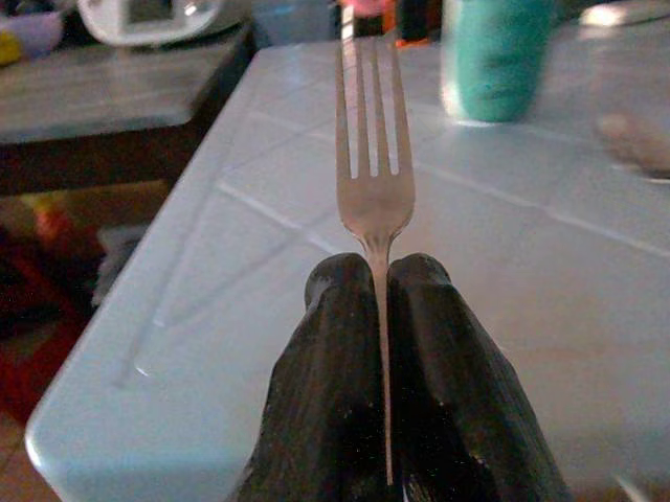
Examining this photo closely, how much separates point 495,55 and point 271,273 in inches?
9.09

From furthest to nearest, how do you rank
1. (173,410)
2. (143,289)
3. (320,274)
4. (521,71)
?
(521,71) → (143,289) → (173,410) → (320,274)

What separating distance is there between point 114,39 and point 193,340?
32.23 inches

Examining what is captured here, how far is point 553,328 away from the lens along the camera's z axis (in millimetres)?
164

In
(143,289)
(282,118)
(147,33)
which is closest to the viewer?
(143,289)

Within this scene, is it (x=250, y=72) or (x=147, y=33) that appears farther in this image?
(x=147, y=33)

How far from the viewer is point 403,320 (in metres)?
0.075

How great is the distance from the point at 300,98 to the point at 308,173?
0.635 feet

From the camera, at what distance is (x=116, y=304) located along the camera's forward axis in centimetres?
20.3

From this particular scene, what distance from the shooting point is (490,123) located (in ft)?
1.123

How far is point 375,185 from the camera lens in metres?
0.125

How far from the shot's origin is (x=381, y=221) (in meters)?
0.117

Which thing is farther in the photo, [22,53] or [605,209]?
[22,53]

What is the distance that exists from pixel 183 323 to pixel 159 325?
11mm

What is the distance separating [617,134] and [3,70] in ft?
3.302

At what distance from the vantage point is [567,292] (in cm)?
18.0

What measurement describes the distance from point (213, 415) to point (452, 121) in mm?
300

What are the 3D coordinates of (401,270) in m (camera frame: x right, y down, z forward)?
(0.014, 0.005, 0.091)

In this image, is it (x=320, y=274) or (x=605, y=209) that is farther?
(x=605, y=209)

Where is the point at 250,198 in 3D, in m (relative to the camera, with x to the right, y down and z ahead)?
(-0.056, -0.032, 0.280)

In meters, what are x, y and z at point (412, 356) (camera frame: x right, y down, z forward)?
(0.012, 0.018, 0.067)

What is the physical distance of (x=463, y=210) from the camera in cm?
24.1

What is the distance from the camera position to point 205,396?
0.512ft
